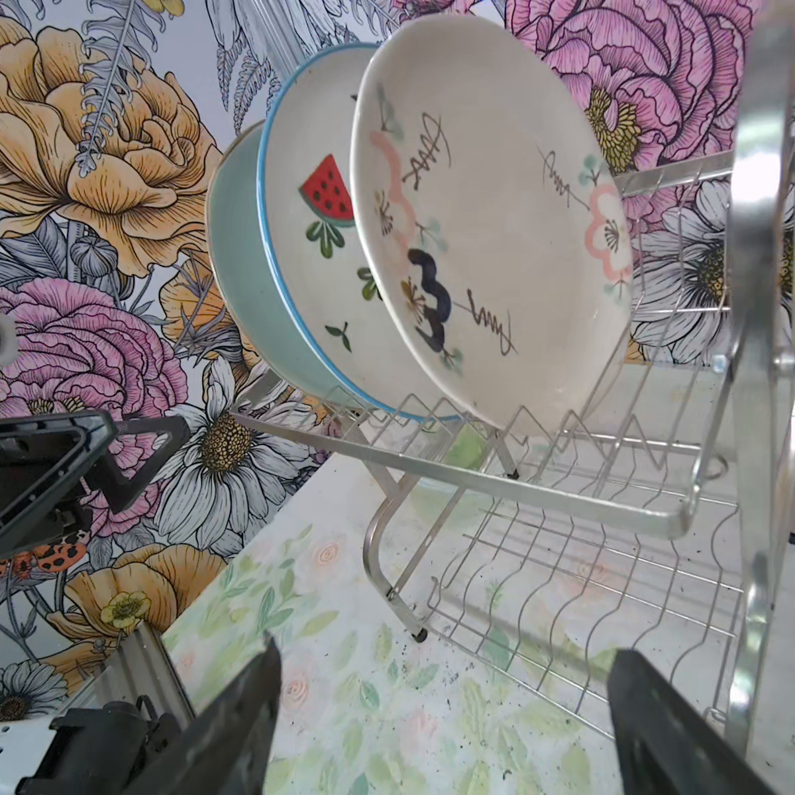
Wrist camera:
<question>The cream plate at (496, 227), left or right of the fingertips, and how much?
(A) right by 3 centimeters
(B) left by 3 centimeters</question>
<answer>A</answer>
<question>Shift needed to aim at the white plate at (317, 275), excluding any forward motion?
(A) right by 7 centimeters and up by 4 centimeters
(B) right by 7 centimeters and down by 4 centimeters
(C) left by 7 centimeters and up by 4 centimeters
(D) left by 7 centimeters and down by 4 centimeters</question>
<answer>C</answer>
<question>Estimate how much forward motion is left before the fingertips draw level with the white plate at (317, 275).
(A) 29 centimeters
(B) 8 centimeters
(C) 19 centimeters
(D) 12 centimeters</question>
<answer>C</answer>
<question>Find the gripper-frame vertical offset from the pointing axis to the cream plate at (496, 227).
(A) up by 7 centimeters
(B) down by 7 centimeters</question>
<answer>A</answer>
